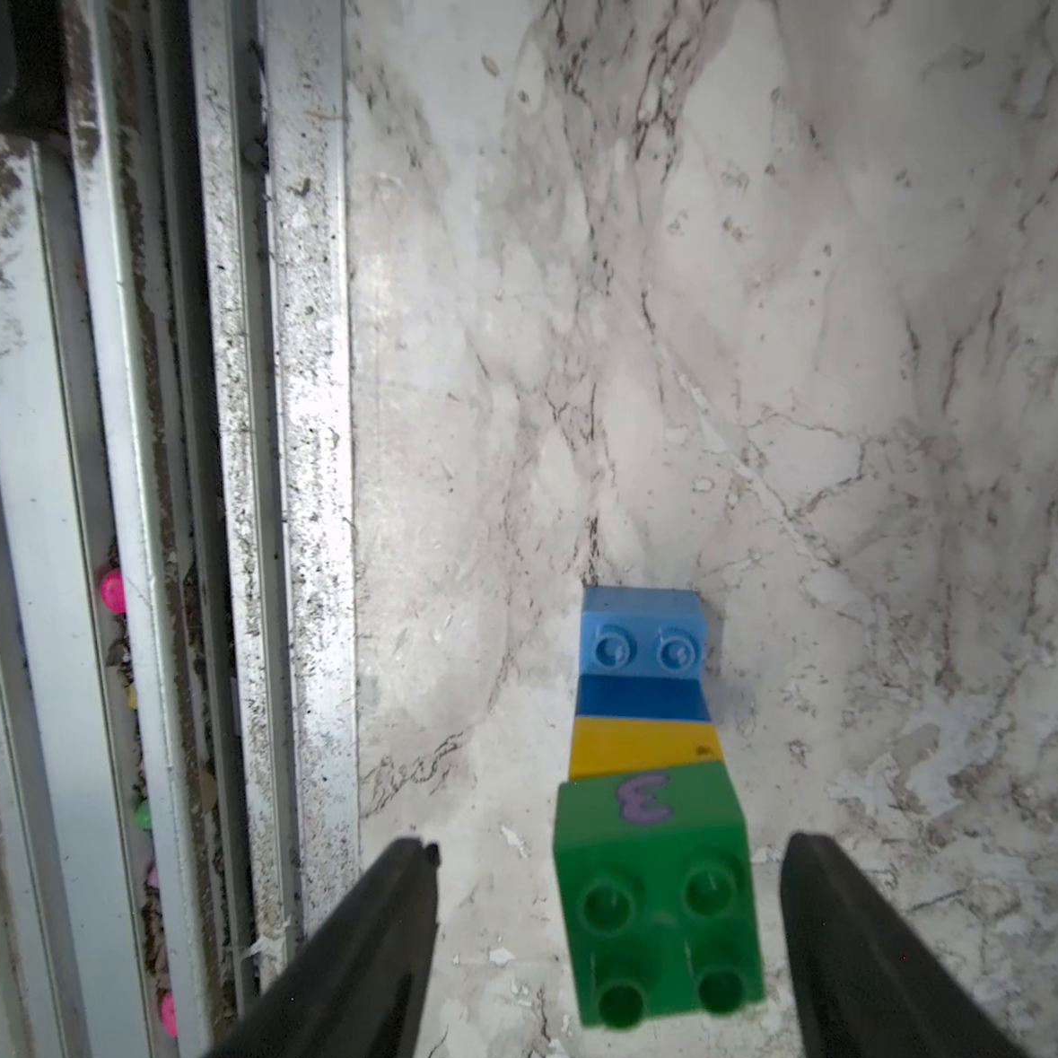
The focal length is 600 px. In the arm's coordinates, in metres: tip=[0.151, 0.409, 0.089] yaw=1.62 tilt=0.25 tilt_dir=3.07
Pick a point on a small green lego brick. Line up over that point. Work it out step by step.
Small green lego brick: at (652, 854)
Spot straight below the gripper: (597, 874)
Offset right in the image: about 0.009 m
Offset up in the image: about 0.004 m
Image right, in the arm's axes = (cos(yaw), sin(yaw)) = (cos(1.62), sin(1.62)) = (-0.049, 0.999)
Image up, in the arm's axes = (-sin(yaw), cos(yaw)) = (-0.999, -0.049)
Move = offset right * image right + offset up * image up = 0.009 * (-0.049, 0.999) + 0.004 * (-0.999, -0.049) = (-0.004, 0.009) m
New position = tip + move = (0.151, 0.409) + (-0.004, 0.009) = (0.147, 0.418) m
Length of the move = sqrt((-0.004)^2 + 0.009^2) = 0.010 m
Lined up already (within 0.02 m)? 0.010 < 0.02, so yes
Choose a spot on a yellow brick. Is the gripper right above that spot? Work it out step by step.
Yellow brick: at (616, 746)
Spot straight below the gripper: (597, 874)
Offset right in the image: about 0.005 m
Offset up in the image: about 0.004 m
Image right, in the arm's axes = (cos(yaw), sin(yaw)) = (cos(1.62), sin(1.62)) = (-0.049, 0.999)
Image up, in the arm's axes = (-sin(yaw), cos(yaw)) = (-0.999, -0.049)
Move = offset right * image right + offset up * image up = 0.005 * (-0.049, 0.999) + 0.004 * (-0.999, -0.049) = (-0.004, 0.005) m
New position = tip + move = (0.151, 0.409) + (-0.004, 0.005) = (0.147, 0.414) m
Length of the move = sqrt((-0.004)^2 + 0.005^2) = 0.006 m
Lined up (within 0.02 m)? 0.006 < 0.02, so yes
